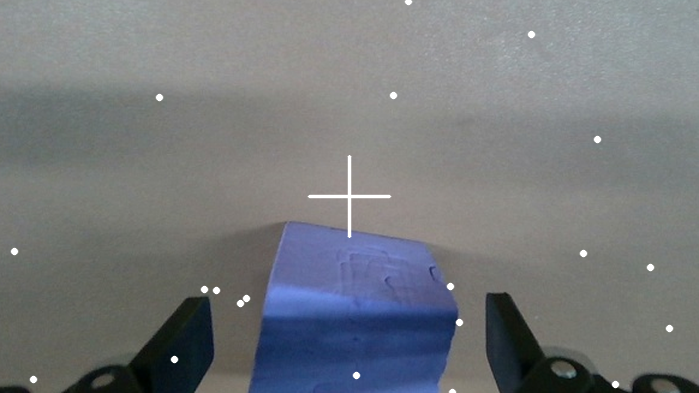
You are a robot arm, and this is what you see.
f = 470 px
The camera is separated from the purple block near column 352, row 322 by 14.6 centimeters.
